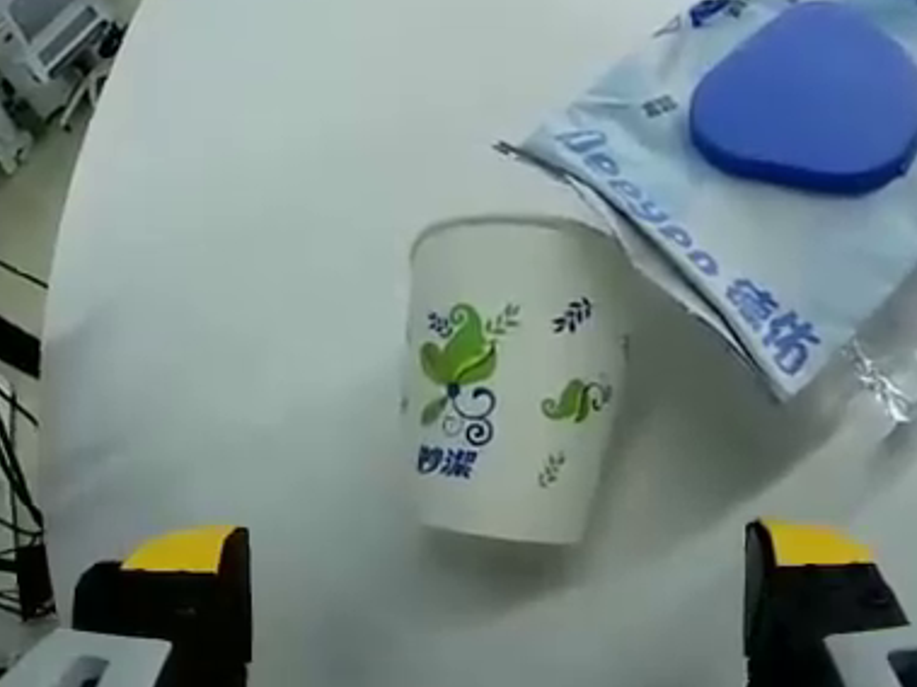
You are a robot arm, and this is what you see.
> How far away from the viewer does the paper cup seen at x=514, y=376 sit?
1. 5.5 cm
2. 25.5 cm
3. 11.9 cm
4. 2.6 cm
3
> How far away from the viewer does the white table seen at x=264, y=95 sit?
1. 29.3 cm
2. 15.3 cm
1
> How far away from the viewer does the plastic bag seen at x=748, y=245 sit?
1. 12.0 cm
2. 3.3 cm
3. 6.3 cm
1
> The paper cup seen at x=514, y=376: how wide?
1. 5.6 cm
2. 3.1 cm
1
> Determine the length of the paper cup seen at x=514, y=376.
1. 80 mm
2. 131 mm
1
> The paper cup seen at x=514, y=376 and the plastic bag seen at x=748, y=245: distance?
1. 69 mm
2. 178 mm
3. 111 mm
1
